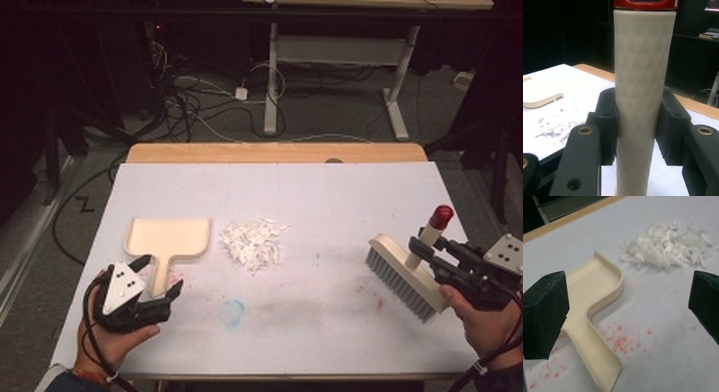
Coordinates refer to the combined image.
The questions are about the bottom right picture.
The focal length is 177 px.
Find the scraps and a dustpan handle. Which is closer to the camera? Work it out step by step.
Scraps: at (667, 246), depth ≈ 28.2 cm
Dustpan handle: at (592, 349), depth ≈ 18.0 cm
Depths: 18.0 < 28.2
Answer: dustpan handle
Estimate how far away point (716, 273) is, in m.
0.226
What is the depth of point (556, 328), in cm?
8.5
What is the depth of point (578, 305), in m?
0.226
